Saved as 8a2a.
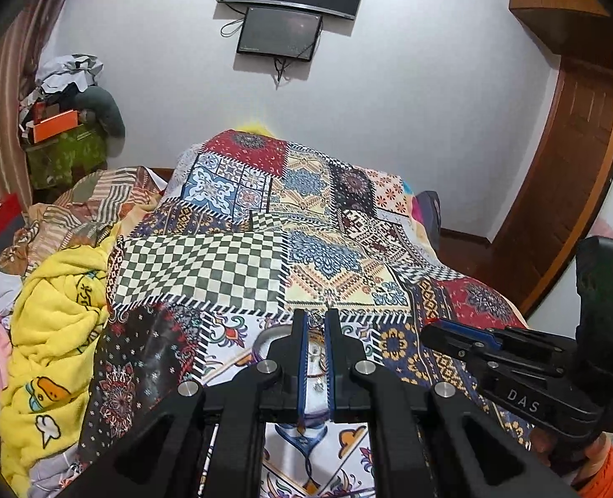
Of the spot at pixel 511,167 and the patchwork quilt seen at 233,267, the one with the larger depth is the spot at pixel 511,167.
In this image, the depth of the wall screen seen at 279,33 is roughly 95.6 cm.
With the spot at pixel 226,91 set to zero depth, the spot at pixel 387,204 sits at -41.8 cm.
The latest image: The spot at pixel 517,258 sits 151.0 cm from the camera.
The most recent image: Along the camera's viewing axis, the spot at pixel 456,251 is 180.3 cm out.
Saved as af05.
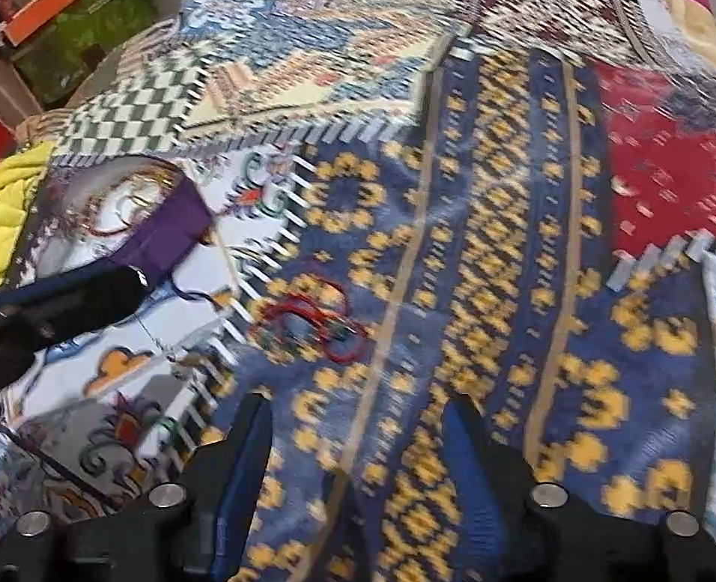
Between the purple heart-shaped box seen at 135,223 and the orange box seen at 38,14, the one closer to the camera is the purple heart-shaped box.
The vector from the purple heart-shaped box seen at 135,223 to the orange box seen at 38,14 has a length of 156.4 cm.
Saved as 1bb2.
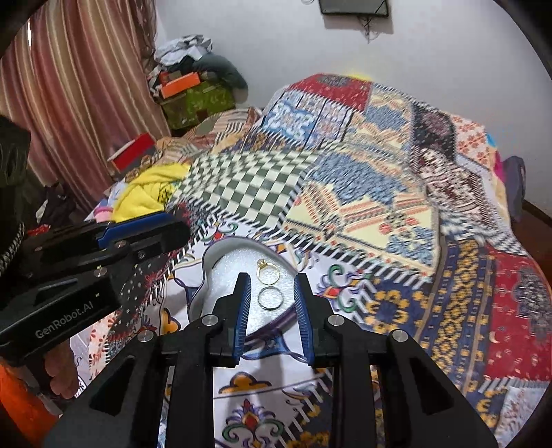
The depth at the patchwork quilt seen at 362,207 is 21.4 cm.
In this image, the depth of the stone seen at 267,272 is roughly 18.6 cm.
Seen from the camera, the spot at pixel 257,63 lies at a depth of 122.6 cm.
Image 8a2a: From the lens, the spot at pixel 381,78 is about 119.2 cm away.
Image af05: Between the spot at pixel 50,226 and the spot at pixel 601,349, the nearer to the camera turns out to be the spot at pixel 601,349.
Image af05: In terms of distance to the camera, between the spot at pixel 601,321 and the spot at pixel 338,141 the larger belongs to the spot at pixel 338,141.
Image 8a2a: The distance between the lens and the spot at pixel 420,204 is 156.1 cm.
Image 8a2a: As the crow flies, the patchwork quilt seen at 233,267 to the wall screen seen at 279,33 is 129.3 cm.
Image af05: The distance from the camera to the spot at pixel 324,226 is 22.5 cm.
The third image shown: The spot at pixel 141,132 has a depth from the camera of 143.2 cm.
